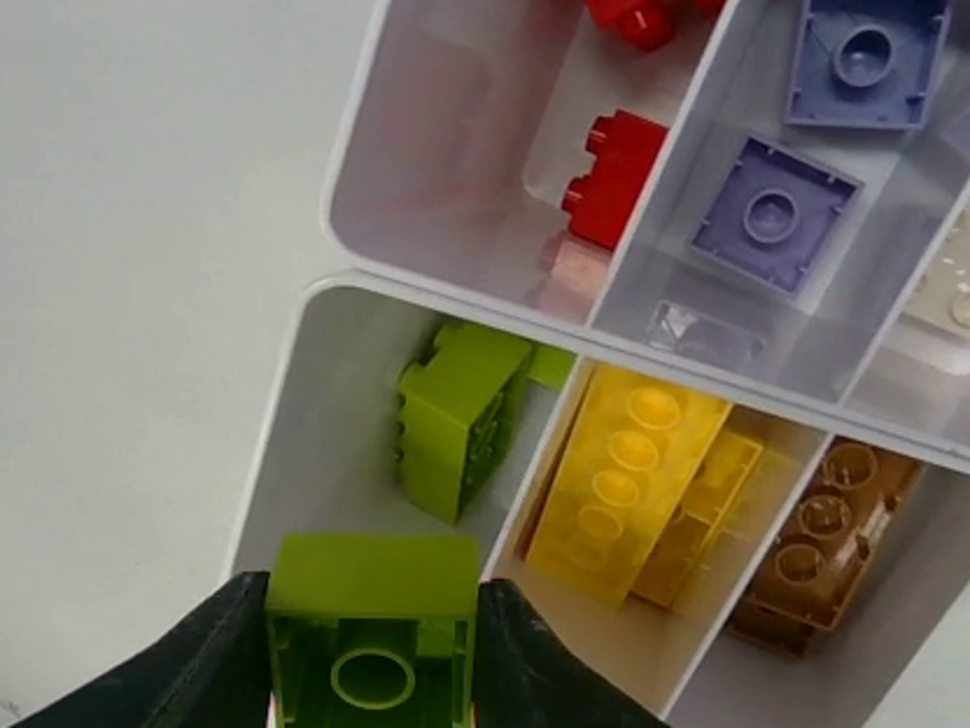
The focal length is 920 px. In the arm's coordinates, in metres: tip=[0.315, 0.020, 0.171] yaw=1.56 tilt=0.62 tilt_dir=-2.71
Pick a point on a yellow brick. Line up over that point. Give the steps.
Yellow brick: at (707, 502)
Going straight down, the gripper lands at: (367, 596)
Gap right in the image ≈ 0.055 m
Gap up in the image ≈ -0.018 m, ignoring height (the point only appears above the landing spot because of the viewpoint)
Image right, in the arm's axes = (cos(yaw), sin(yaw)) = (cos(1.56), sin(1.56)) = (0.011, 1.000)
Image up, in the arm's axes = (-sin(yaw), cos(yaw)) = (-1.000, 0.011)
Move = gap right × image right + gap up × image up = 0.055 × (0.011, 1.000) + (-0.018) × (-1.000, 0.011) = (0.019, 0.055) m
Target = tip + move = (0.315, 0.020) + (0.019, 0.055) = (0.334, 0.075) m
Length of the move = √(0.019² + 0.055²) = 0.058 m
Lined up to begin with (within 0.02 m)? 0.058 ≥ 0.02, so no
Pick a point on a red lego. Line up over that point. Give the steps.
Red lego: at (626, 141)
Going straight down, the gripper lands at: (367, 596)
Gap right in the image ≈ 0.026 m
Gap up in the image ≈ 0.073 m
Image right, in the arm's axes = (cos(yaw), sin(yaw)) = (cos(1.56), sin(1.56)) = (0.011, 1.000)
Image up, in the arm's axes = (-sin(yaw), cos(yaw)) = (-1.000, 0.011)
Move = gap right × image right + gap up × image up = 0.026 × (0.011, 1.000) + 0.073 × (-1.000, 0.011) = (-0.073, 0.027) m
Target = tip + move = (0.315, 0.020) + (-0.073, 0.027) = (0.242, 0.047) m
Length of the move = √((-0.073)² + 0.027²) = 0.078 m
Lined up to begin with (within 0.02 m)? 0.078 ≥ 0.02, so no
